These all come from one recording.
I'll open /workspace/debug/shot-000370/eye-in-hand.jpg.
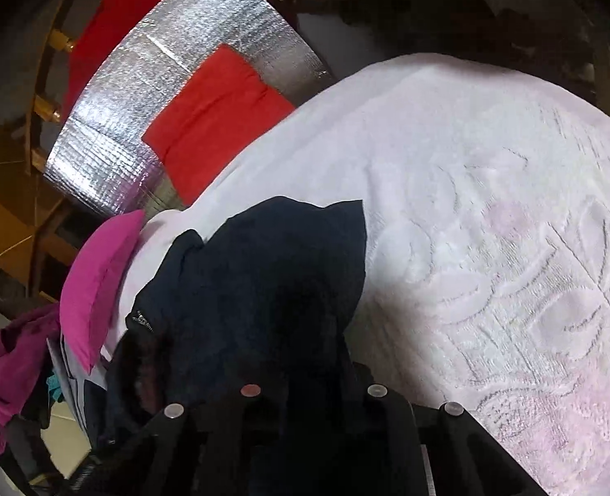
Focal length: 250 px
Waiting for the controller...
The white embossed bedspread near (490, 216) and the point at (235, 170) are 48.8 centimetres apart.
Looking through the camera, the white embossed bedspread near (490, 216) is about 14.4 centimetres away.
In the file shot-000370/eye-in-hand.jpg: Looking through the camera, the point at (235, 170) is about 51.7 centimetres away.
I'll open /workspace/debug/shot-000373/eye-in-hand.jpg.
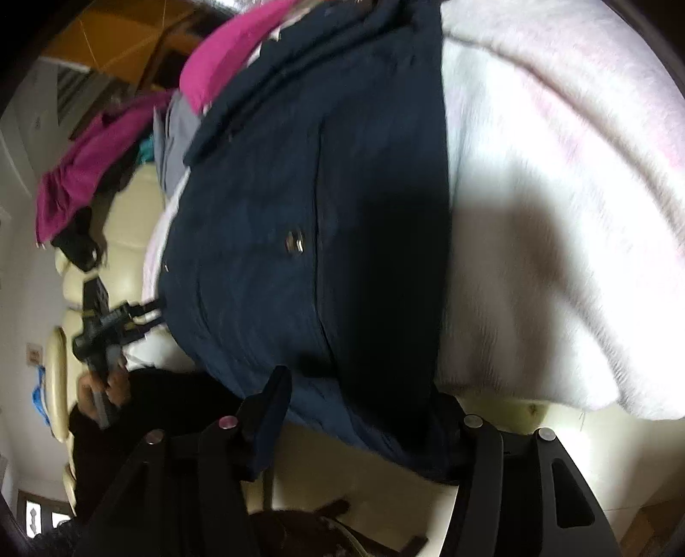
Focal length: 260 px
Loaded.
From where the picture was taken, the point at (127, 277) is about 64.0 centimetres away.
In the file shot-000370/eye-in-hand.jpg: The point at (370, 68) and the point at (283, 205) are 46.1 centimetres apart.
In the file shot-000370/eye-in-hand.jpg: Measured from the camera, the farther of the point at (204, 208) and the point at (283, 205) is the point at (204, 208).
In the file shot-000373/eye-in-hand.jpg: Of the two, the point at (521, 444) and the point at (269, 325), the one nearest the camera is the point at (521, 444).
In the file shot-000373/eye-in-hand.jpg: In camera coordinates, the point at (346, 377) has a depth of 12.5 centimetres.
